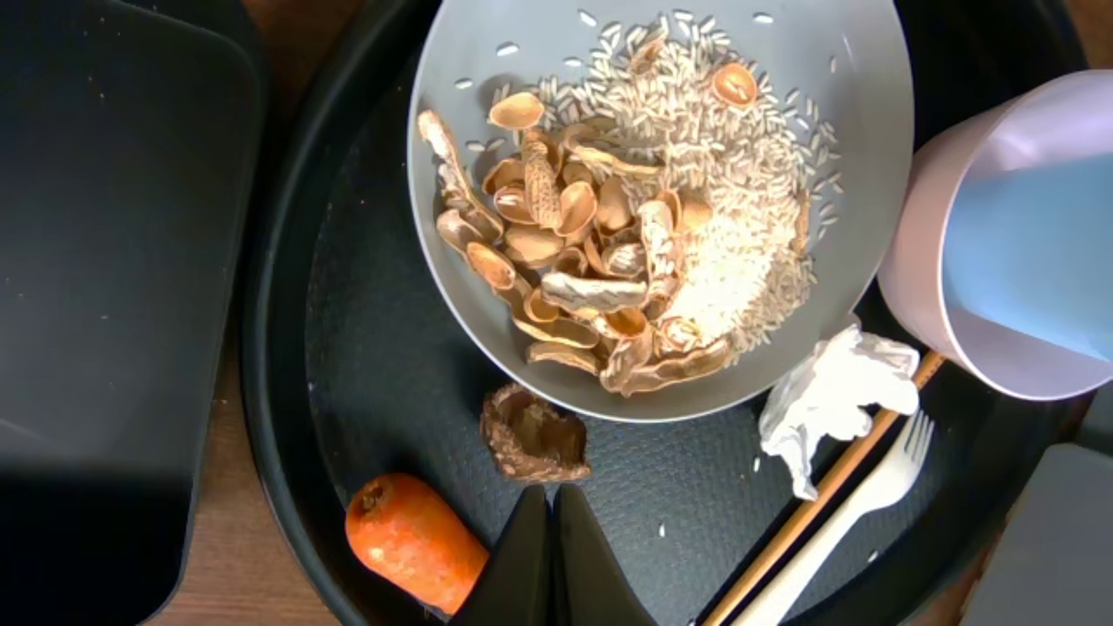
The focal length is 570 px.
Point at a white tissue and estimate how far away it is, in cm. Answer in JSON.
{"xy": [826, 392], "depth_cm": 21.5}
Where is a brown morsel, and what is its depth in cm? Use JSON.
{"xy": [534, 433], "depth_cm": 20.8}
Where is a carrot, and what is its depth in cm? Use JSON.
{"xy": [414, 539], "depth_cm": 18.8}
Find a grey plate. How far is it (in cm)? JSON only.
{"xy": [479, 79], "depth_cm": 18.5}
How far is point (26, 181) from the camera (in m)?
0.163
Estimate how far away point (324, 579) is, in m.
0.202
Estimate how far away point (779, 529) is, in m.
0.274
